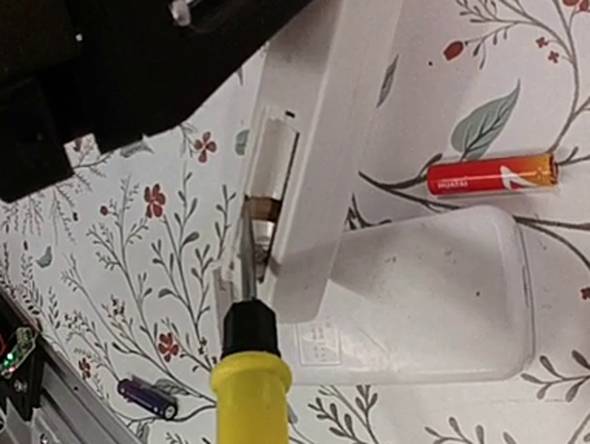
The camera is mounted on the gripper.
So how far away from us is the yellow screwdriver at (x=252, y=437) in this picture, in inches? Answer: 3.8in
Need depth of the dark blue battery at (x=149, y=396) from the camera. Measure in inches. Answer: 10.2in
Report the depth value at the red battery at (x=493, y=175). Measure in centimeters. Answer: 15.8cm
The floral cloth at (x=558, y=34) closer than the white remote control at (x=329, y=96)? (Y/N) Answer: N
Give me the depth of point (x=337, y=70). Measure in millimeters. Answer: 130mm
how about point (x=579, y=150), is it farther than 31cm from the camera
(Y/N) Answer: N
